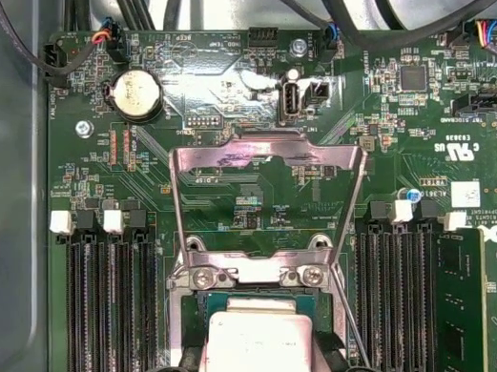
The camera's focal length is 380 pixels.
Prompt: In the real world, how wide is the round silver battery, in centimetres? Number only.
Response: 2.4

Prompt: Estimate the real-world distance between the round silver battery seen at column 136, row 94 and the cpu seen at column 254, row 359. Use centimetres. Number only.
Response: 12.0

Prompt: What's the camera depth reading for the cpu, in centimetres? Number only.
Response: 15.2

